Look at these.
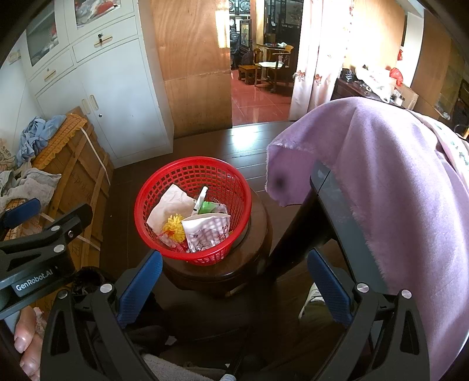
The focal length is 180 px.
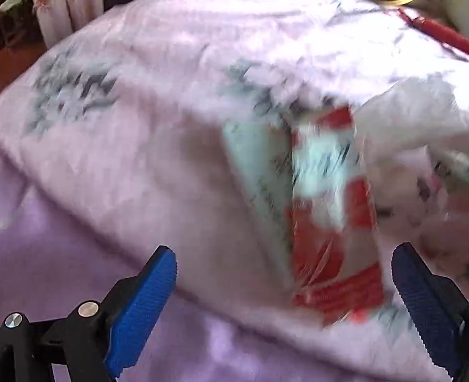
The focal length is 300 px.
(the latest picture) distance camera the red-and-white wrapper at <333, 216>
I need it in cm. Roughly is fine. 13
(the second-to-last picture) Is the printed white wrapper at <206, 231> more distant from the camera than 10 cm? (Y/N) Y.
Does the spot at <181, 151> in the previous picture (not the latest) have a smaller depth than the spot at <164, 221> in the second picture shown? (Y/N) N.
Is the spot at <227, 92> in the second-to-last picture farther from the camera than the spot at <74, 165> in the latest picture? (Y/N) Y.
